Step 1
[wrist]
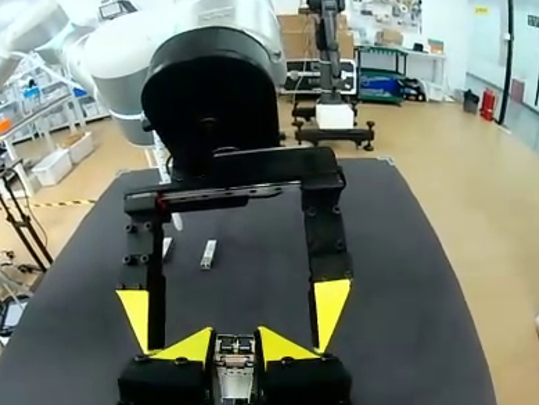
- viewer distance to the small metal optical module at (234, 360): 97 mm.
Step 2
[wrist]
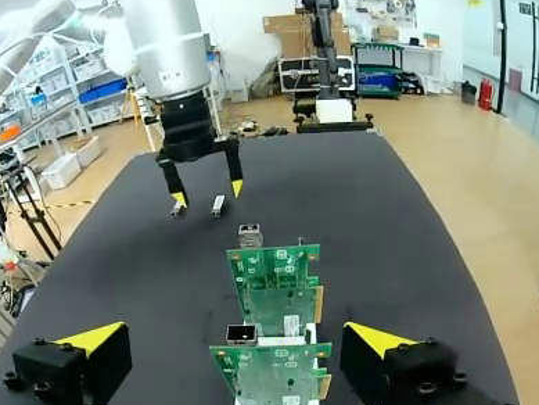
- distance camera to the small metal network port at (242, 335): 139 mm.
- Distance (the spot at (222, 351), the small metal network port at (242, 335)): 16 mm.
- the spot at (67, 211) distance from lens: 2073 mm.
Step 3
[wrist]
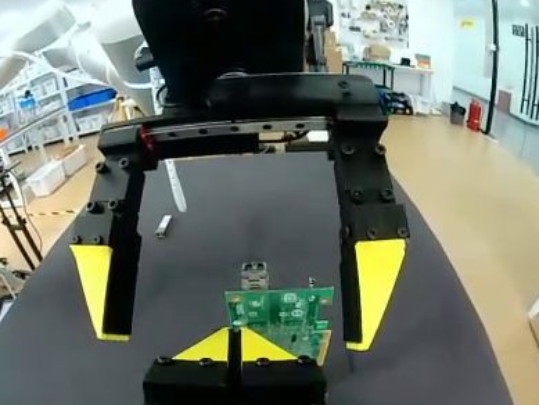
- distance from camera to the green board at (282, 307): 171 mm.
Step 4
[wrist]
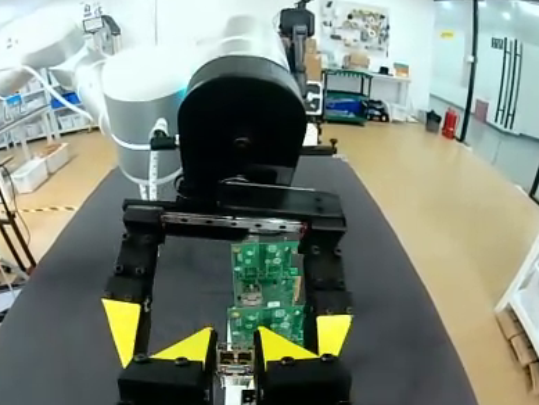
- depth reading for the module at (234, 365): 106 mm.
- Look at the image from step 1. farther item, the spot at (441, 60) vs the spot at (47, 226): The spot at (441, 60).
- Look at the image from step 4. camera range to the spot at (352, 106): 3826 mm.
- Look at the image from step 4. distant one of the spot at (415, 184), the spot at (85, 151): The spot at (85, 151).
